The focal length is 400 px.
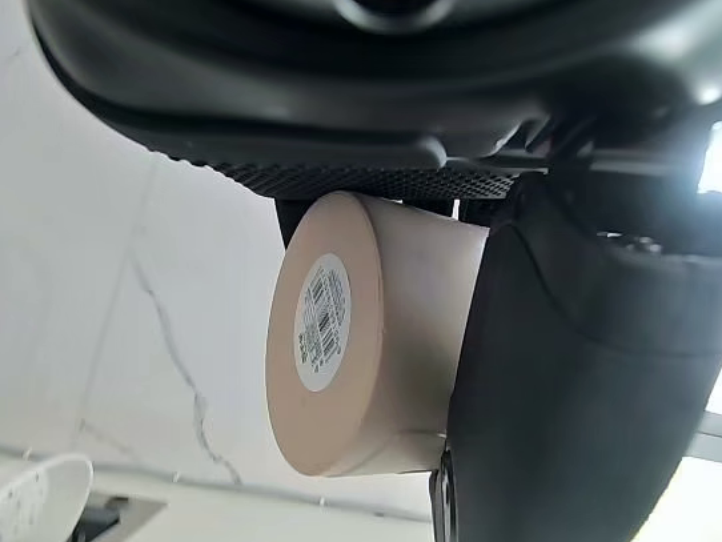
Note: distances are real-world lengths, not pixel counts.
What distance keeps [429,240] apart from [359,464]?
50 millimetres

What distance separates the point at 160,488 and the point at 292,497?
16.5cm

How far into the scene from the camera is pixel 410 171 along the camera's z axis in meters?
0.085

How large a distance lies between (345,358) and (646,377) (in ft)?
0.183

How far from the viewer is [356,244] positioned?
0.090 metres

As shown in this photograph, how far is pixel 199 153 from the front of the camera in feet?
0.223

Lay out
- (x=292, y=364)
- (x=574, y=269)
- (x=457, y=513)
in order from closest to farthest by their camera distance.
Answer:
(x=574, y=269), (x=457, y=513), (x=292, y=364)

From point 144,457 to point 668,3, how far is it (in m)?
0.710

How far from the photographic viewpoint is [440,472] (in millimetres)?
81

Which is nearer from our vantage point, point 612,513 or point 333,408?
point 612,513

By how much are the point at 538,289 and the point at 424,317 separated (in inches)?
1.10

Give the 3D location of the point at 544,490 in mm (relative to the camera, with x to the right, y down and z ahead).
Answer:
(31, 37, 63)

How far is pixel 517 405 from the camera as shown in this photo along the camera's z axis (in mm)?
62

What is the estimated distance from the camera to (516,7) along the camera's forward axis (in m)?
0.045

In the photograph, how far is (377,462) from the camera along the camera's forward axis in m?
0.084

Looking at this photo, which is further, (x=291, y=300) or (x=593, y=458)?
(x=291, y=300)

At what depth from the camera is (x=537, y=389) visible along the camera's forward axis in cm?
6.0

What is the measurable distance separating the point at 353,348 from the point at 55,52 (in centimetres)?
6.5

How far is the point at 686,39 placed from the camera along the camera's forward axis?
42mm

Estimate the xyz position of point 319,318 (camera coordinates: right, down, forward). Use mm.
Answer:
(-10, 12, 100)

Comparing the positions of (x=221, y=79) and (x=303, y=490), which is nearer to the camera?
(x=221, y=79)

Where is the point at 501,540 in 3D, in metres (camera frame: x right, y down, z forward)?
(0.025, 0.049, 0.069)

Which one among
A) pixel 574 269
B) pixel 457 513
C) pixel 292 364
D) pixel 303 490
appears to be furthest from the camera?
pixel 303 490
